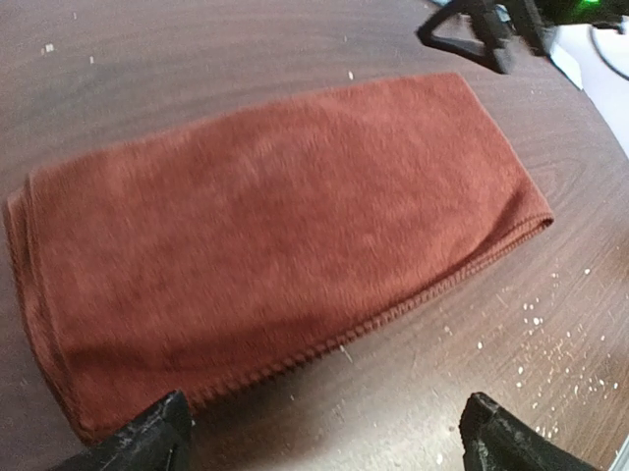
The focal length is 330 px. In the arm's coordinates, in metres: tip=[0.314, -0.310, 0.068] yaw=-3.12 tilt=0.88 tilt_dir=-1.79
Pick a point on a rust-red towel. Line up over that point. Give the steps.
Rust-red towel: pixel (200, 257)
Going straight down, the gripper lands at: (293, 405)
Gap right in the image ≈ -0.048 m
Gap up in the image ≈ 0.061 m
Image right, in the arm's axes = (cos(yaw), sin(yaw)) = (cos(-3.12), sin(-3.12)) = (-1.000, -0.022)
Image up, in the arm's axes = (-sin(yaw), cos(yaw)) = (0.022, -1.000)
Move = gap right * image right + gap up * image up = -0.048 * (-1.000, -0.022) + 0.061 * (0.022, -1.000) = (0.049, -0.060) m
Goal = tip + move = (0.314, -0.310) + (0.049, -0.060) = (0.363, -0.370) m
Length of the move = sqrt(0.049^2 + (-0.060)^2) = 0.077 m
Already lined up (within 0.02 m)? 0.077 >= 0.02, so no
